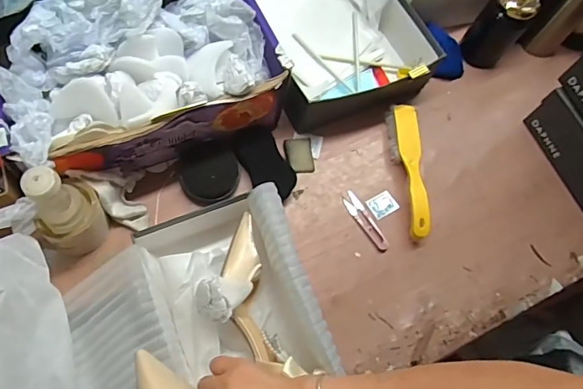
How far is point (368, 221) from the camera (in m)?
0.717
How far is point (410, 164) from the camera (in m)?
0.720
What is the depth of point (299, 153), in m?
0.753
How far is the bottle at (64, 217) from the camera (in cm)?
59.9
